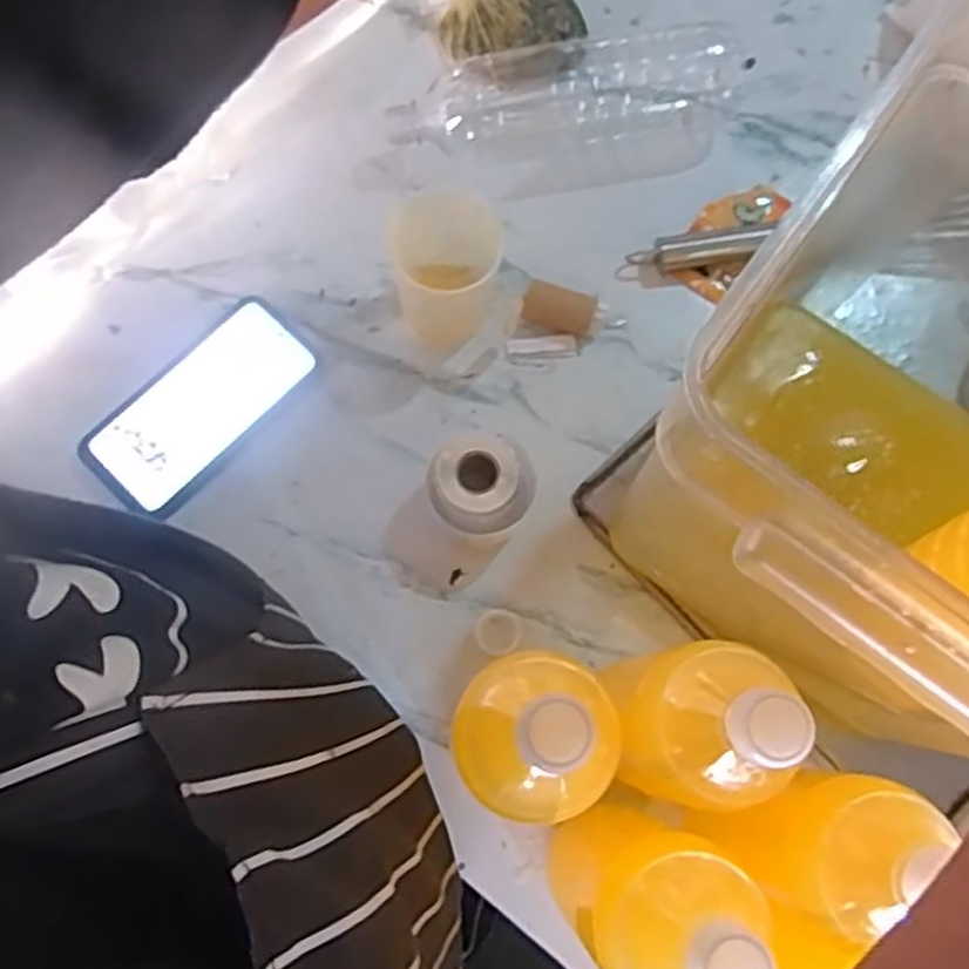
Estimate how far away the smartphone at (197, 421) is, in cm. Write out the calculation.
Edges: (110, 491), (285, 325)
Physical span across the line of sight ≈ 17.0 cm
Span in pixels = √((285 − 110)² + (491 − 325)²) = 241 px
Focal length ≈ 880 px
Depth = focal length × physical span / span in pixels = 880 × 17.0 / 241 = 62.1 cm
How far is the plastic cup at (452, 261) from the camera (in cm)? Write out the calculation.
Edges: (445, 190), (445, 353)
Physical span across the line of sight ≈ 11.3 cm
Span in pixels = 353 − 190 = 163 px
Depth = focal length × physical span / span in pixels = 880 × 11.3 / 163 = 61.0 cm
